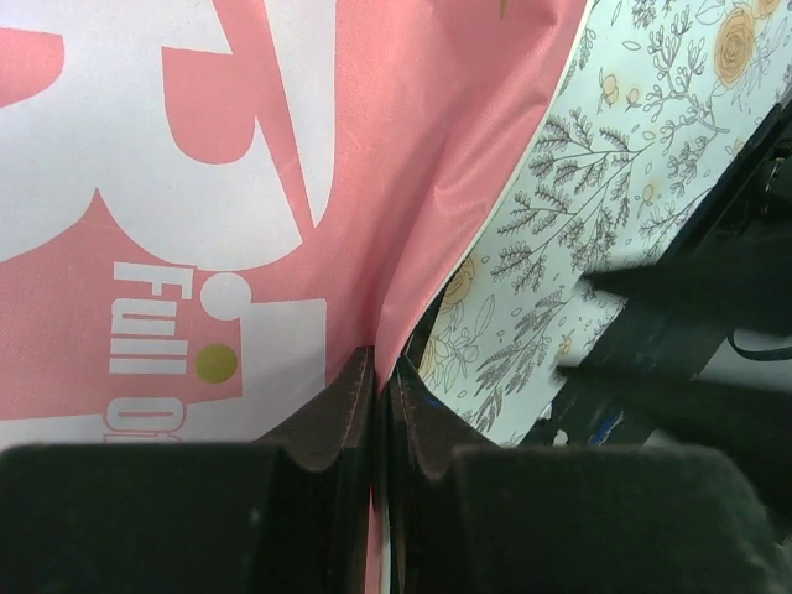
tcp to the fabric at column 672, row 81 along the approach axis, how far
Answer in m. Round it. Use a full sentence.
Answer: Counting only the direction the gripper points, the fabric at column 672, row 81 is ahead of the jaw tips by 0.17 meters.
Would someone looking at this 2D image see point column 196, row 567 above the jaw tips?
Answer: No.
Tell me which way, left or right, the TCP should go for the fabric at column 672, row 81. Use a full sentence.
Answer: The side of the gripper that the fabric at column 672, row 81 is on is the right.
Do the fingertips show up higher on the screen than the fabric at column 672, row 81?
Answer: No.
